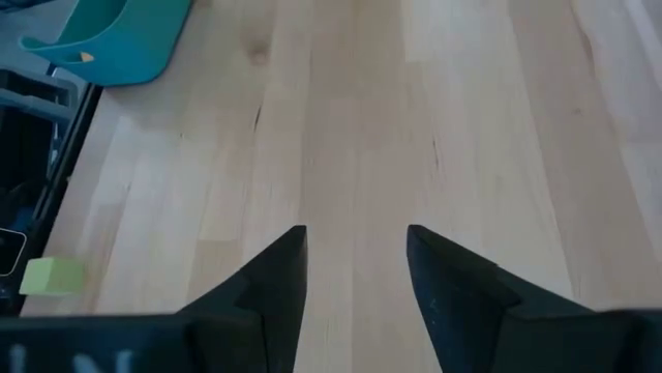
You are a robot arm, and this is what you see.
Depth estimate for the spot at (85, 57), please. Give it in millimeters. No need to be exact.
355
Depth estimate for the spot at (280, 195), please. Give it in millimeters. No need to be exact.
291
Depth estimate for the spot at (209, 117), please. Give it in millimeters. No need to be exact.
351
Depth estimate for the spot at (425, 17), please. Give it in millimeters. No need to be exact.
323
